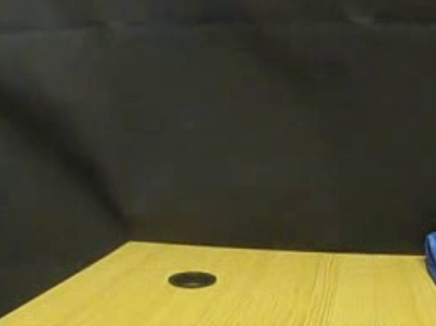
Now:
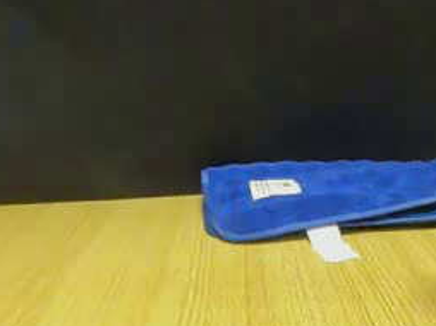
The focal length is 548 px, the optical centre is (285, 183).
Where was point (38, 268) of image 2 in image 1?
[294, 312]
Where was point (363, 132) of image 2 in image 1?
out of view
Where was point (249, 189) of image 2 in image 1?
out of view
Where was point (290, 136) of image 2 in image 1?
out of view
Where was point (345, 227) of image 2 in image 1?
out of view
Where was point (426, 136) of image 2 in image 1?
out of view
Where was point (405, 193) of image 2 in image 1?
out of view
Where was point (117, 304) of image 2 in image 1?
out of view
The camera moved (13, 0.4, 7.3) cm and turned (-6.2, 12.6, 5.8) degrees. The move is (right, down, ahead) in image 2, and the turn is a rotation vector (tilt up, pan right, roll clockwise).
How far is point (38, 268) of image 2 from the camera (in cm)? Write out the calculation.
Match in image 1: (294, 312)
Lens distortion: too large to triangulate
Depth by eye ≈ 46.6 cm
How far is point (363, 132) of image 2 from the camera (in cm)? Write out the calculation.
Match in image 1: out of view, so can't triangulate
Depth by eye ≈ 64.5 cm
